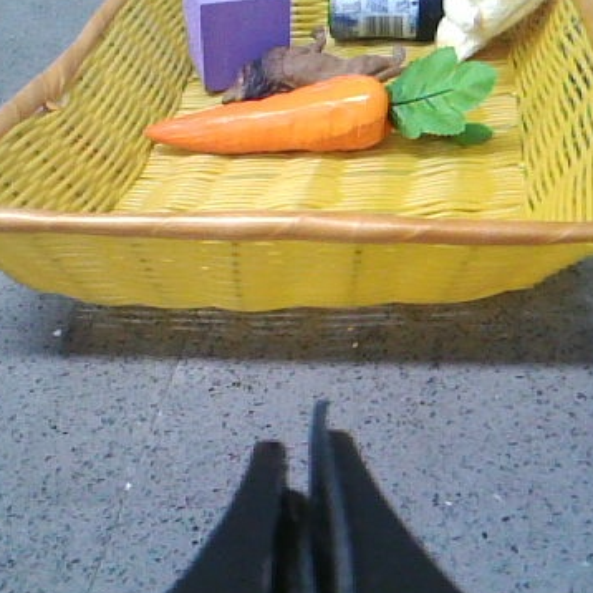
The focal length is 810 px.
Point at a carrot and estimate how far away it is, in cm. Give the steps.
Pixel: (340, 113)
Endpoints: (165, 120), (387, 111)
Size in the image = sqrt((387 - 165)^2 + (120 - 111)^2) = 222 px
Actual size: about 13.0 cm
Distance from the camera = focal length * actual size / size in the image = 810 * 13.0 / 222 = 47.4 cm
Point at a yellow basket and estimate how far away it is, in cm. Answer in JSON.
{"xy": [57, 192], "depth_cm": 40.0}
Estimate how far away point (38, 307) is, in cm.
39.0
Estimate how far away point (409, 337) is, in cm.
34.9
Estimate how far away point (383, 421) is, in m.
0.313
